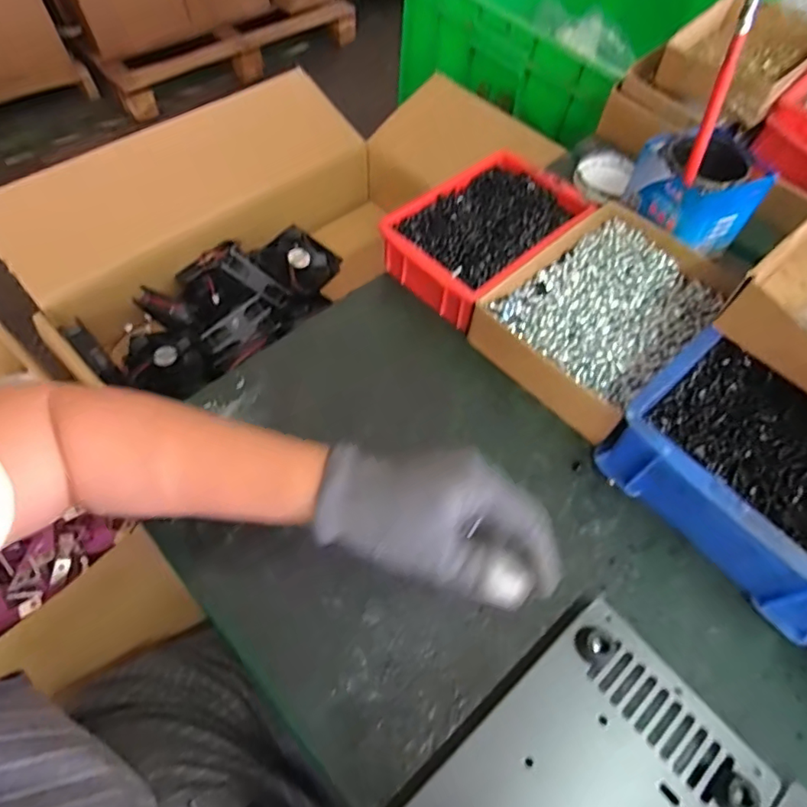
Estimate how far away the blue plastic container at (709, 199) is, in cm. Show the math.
Opposite edges: (643, 145), (750, 219)
Actual size ≈ 13.4 cm
Size in pixels = √((750 - 643)² + (219 - 145)²) = 130 px
Focal length ≈ 520 px
Distance from the camera = focal length × actual size / size in pixels = 520 × 13.4 / 130 = 53.6 cm
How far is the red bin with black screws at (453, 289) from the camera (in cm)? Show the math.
Opposite edges: (409, 290), (539, 168)
Actual size ≈ 18.6 cm
Size in pixels = √((539 - 409)² + (290 - 168)²) = 178 px
Distance from the camera = focal length × actual size / size in pixels = 520 × 18.6 / 178 = 54.3 cm
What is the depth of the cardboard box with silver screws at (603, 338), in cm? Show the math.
Opposite edges: (667, 233), (526, 391)
Actual size ≈ 20.3 cm
Size in pixels = √((667 - 526)² + (391 - 233)²) = 212 px
Distance from the camera = focal length × actual size / size in pixels = 520 × 20.3 / 212 = 49.8 cm
